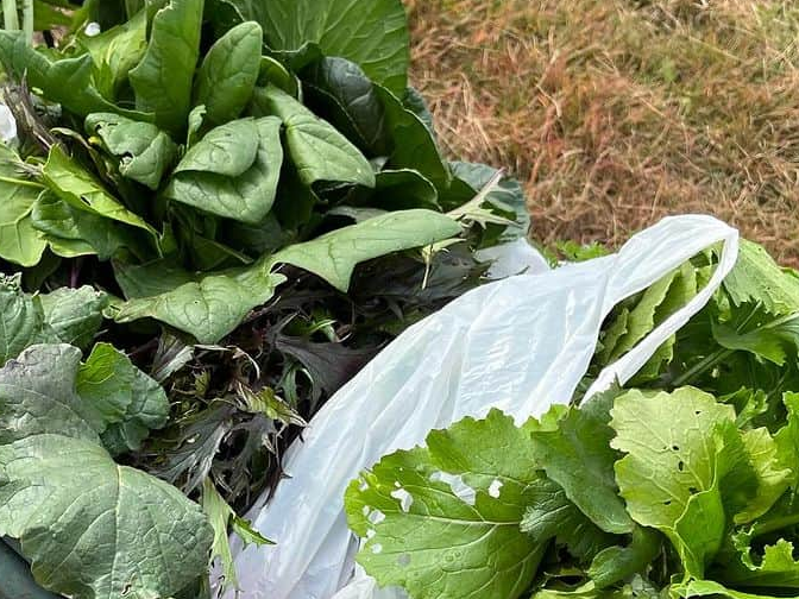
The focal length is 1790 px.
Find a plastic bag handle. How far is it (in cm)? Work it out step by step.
Position in the image: (678, 316)
Endpoints: (585, 402), (736, 231)
Apparent size = √((736 − 585)² + (402 − 231)²) = 228 px
True size ≈ 15.1 cm
Depth = focal length × true size / apparent size = 1790 × 15.1 / 228 = 118.5 cm
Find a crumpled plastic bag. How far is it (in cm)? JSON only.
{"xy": [391, 415], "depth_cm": 120.9}
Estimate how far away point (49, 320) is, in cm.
115.5
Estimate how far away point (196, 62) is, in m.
1.258
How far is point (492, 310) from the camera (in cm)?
121.9
